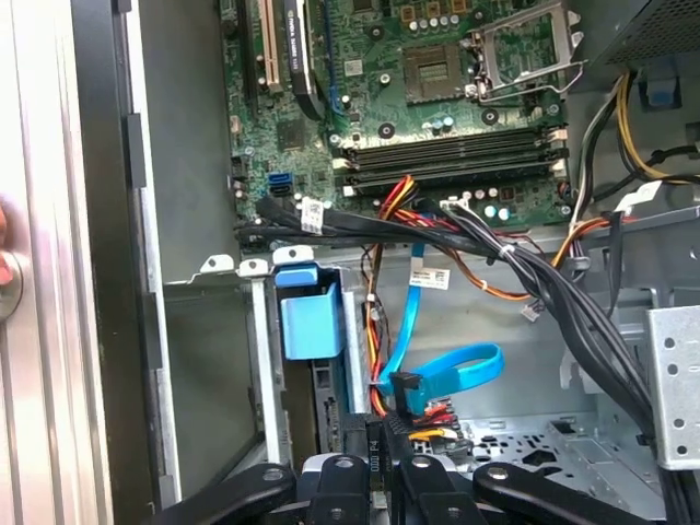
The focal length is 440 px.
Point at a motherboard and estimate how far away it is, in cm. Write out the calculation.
Location: (356, 95)
Opposite edges: (229, 114), (564, 114)
Apparent span = 564 − 229 = 335 px
Real span ≈ 24.7 cm
Depth = focal length × real span / apparent span = 440 × 24.7 / 335 = 32.4 cm
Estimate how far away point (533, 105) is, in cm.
30.3
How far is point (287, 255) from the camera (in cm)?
18.3
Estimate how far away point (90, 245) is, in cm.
17.8
